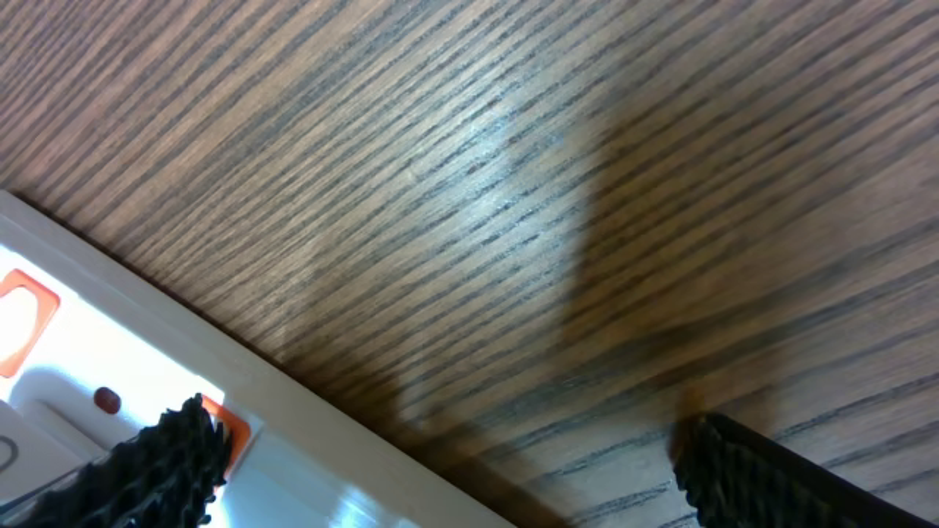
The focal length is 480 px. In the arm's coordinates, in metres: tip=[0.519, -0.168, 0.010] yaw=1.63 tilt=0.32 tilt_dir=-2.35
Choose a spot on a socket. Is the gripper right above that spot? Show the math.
Socket: pixel (132, 373)
Where the gripper would land: (478, 402)
Error right in the image: about -0.075 m
Error up in the image: about 0.007 m
Image right, in the arm's axes = (cos(yaw), sin(yaw)) = (cos(1.63), sin(1.63)) = (-0.059, 0.998)
Image up, in the arm's axes = (-sin(yaw), cos(yaw)) = (-0.998, -0.059)
Move = error right * image right + error up * image up = -0.075 * (-0.059, 0.998) + 0.007 * (-0.998, -0.059) = (-0.003, -0.075) m
New position = tip + move = (0.519, -0.168) + (-0.003, -0.075) = (0.516, -0.243) m
Length of the move = sqrt((-0.003)^2 + (-0.075)^2) = 0.075 m
Lined up (within 0.02 m)? 0.075 >= 0.02, so no
